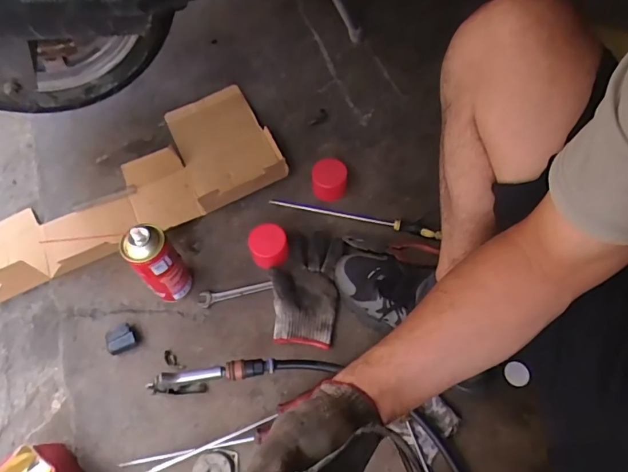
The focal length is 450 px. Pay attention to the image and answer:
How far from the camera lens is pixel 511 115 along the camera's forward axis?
427mm

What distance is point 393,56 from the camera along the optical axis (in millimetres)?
1102

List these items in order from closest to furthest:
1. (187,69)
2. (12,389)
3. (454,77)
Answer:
(454,77)
(12,389)
(187,69)

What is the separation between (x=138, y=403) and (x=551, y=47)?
708 millimetres

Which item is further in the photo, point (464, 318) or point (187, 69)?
point (187, 69)

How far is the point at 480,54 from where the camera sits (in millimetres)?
430

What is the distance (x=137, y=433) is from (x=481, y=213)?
0.584m

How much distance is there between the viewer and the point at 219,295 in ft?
2.555

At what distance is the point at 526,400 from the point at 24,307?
2.804 ft

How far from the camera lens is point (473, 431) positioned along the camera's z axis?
65.8 centimetres

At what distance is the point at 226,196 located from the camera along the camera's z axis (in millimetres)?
825

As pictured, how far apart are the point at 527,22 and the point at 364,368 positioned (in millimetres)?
338

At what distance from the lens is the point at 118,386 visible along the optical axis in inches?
27.98

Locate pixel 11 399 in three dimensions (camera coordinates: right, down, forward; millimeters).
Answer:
(-494, 266, 734)

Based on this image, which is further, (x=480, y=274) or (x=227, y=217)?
(x=227, y=217)

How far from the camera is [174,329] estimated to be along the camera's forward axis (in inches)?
29.74

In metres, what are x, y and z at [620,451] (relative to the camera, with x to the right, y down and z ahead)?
(0.266, 0.187, 0.391)

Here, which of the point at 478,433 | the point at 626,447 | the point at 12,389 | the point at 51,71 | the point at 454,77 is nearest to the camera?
the point at 626,447

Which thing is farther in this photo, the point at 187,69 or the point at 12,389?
the point at 187,69

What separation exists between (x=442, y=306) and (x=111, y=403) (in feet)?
1.828

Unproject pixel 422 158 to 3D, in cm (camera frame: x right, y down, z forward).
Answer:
(22.0, -15.5, 90.8)

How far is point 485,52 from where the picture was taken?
1.385 feet

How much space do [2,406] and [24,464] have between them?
0.131m
